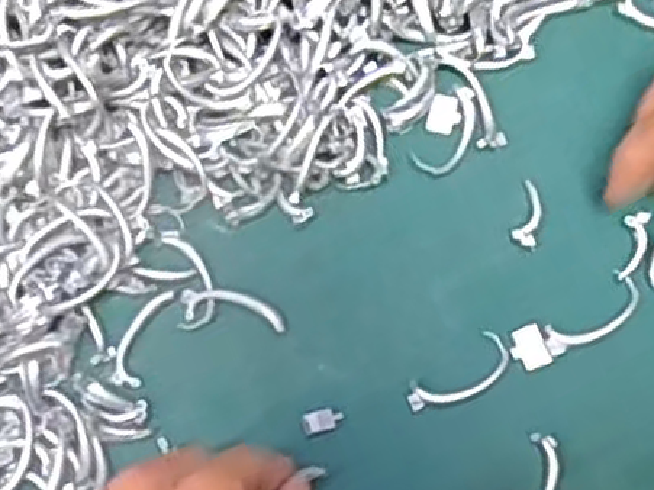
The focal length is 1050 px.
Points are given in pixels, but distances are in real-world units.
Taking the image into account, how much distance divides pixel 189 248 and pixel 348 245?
0.047 meters

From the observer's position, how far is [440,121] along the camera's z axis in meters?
0.320

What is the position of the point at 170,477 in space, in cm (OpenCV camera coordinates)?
(-3.8, 5.6, 25.6)

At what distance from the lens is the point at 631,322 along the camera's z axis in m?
0.302

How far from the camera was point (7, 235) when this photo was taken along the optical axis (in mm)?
308

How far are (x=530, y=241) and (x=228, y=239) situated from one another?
8.9 cm

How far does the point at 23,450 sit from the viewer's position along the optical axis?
11.71 inches

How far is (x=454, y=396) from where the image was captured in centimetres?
30.0

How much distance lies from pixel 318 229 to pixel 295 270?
0.014 meters

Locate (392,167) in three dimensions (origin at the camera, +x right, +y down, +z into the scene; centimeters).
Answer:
(2.0, -2.3, 31.7)

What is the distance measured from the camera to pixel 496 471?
293 mm

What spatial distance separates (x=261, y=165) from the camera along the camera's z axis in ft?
1.037

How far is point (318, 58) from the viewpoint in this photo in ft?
1.044

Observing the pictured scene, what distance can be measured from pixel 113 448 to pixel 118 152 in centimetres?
8.7

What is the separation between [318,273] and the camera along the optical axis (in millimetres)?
311

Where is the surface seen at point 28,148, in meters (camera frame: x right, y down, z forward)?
(-0.087, -0.028, 0.310)

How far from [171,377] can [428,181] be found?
95mm
